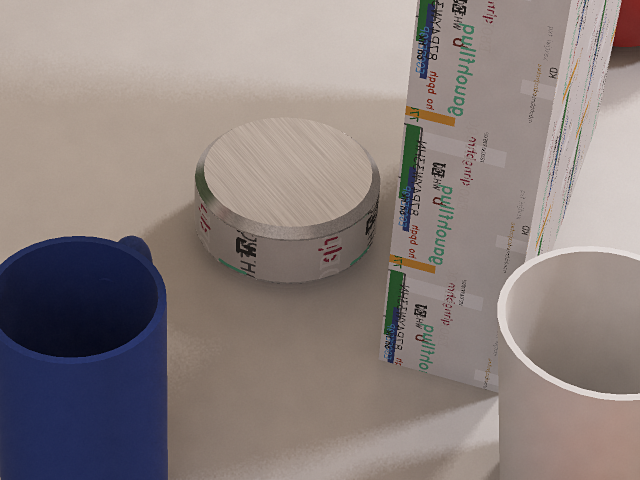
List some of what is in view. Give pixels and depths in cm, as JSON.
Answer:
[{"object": "mug", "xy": [89, 394], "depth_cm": 63.1}]

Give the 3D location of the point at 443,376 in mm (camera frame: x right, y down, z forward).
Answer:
(53, 59, 775)

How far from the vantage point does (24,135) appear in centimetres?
88.2

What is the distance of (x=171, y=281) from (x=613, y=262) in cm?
21.2

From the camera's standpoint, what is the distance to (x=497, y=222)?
0.71 meters

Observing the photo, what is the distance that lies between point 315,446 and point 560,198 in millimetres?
165

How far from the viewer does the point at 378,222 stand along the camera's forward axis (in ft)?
2.78

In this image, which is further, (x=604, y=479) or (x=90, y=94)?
(x=90, y=94)

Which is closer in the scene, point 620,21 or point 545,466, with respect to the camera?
point 545,466

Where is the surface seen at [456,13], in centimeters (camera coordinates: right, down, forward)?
(5.0, -8.2, 65.2)

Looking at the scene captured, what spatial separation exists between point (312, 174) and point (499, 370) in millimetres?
170

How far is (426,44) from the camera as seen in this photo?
665 mm

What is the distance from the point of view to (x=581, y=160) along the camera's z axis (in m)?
0.87

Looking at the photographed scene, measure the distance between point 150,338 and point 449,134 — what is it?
14.4 cm

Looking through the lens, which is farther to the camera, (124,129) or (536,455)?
(124,129)

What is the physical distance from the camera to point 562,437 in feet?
2.19

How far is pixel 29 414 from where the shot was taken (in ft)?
2.11

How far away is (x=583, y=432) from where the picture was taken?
0.66m
